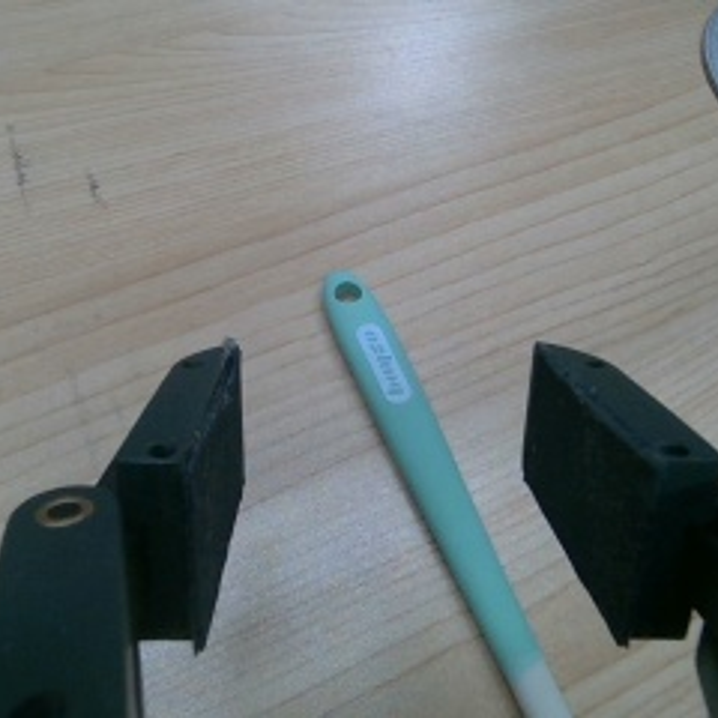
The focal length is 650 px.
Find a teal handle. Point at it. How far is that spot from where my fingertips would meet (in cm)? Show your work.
Where the fingertips would meet: at (377, 396), depth: about 11.2 cm
Teal handle: at (381, 366), depth: about 16.5 cm
Ahead = object depth - fingertip depth = 16.5 - 11.2 = 5.3 cm
Right of the fingertips: about 0.6 cm
Down from the fingertips: about -0.4 cm
Straight-line distance = sqrt(ahead^2 + right^2 + down^2) = sqrt(5.3^2 + 0.6^2 + (-0.4)^2) = 5.3 cm
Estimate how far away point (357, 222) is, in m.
0.20
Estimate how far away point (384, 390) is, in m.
0.16
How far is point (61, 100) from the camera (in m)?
0.22
